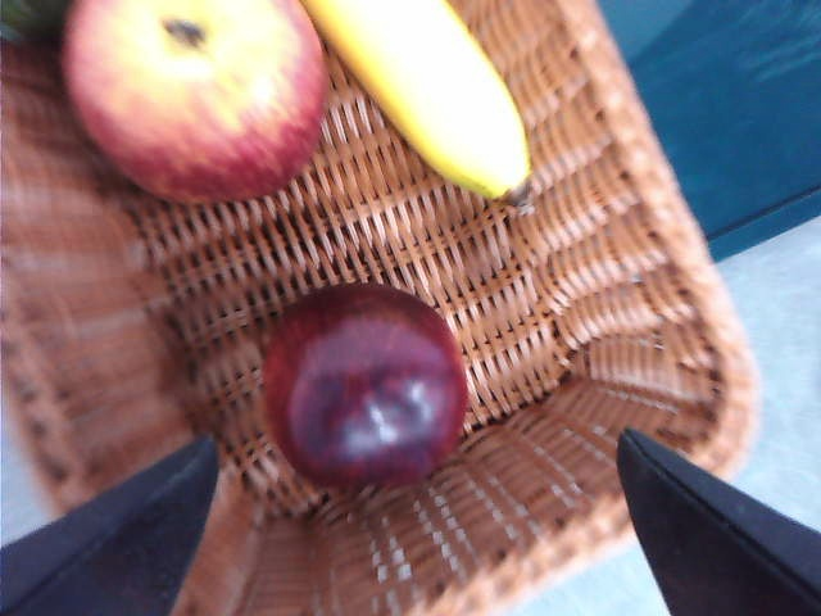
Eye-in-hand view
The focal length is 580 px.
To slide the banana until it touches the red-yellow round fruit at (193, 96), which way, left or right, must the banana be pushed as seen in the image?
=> left
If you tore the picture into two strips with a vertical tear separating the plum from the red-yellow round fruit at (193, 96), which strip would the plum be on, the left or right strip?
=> right
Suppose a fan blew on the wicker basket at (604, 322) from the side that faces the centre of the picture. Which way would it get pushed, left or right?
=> right
